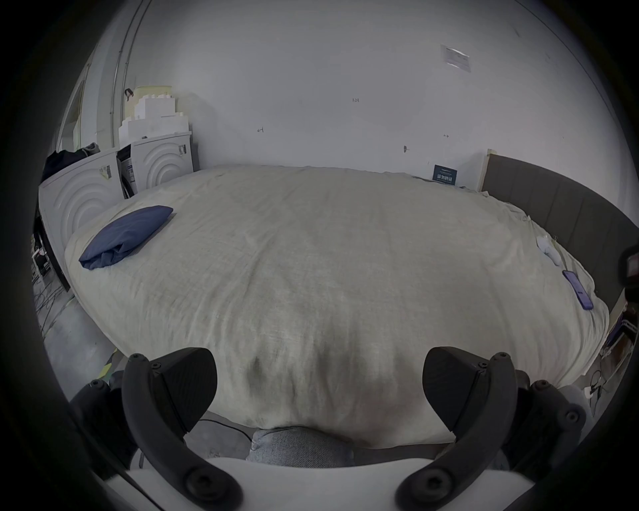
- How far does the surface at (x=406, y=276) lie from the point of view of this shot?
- roughly 242 millimeters
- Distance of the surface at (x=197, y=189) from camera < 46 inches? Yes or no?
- yes
